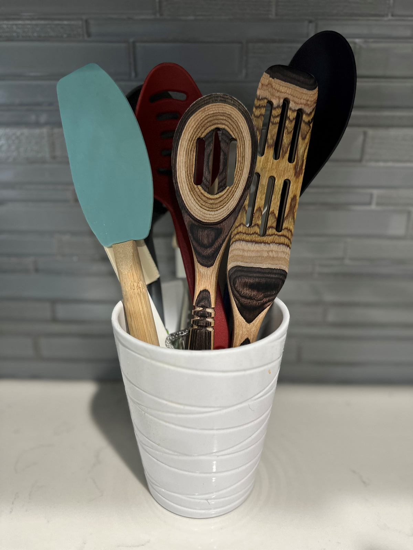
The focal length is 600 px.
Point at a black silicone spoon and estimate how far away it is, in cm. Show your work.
Position in the image: (330, 95)
Edge pixels: (302, 194), (331, 31)
Size in the image = √((331 - 302)² + (194 - 31)²) = 166 px
Physical size ≈ 13.5 cm
Distance from the camera = focal length · physical size / size in the image = 600 · 13.5 / 166 = 48.8 cm
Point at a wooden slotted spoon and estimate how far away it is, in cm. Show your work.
Position in the image: (269, 197)
Edge pixels: (241, 344), (293, 69)
Size in the image = √((293 - 241)² + (344 - 69)²) = 280 px
Physical size ≈ 22.1 cm
Distance from the camera = focal length · physical size / size in the image = 600 · 22.1 / 280 = 47.4 cm
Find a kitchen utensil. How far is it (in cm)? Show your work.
Position in the image: (159, 153)
Edge pixels: (155, 67), (216, 347)
Size in the image = √((216 - 155)² + (347 - 67)²) = 287 px
Physical size ≈ 24.1 cm
Distance from the camera = focal length · physical size / size in the image = 600 · 24.1 / 287 = 50.4 cm
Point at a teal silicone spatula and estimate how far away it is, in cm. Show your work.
Position in the image: (110, 180)
Edge pixels: (86, 65), (150, 342)
Size in the image = √((150 - 86)² + (342 - 65)²) = 284 px
Physical size ≈ 21.6 cm
Distance from the camera = focal length · physical size / size in the image = 600 · 21.6 / 284 = 45.6 cm
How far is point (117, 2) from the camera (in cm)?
57.0
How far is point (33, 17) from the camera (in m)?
0.577
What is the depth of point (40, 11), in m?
0.576
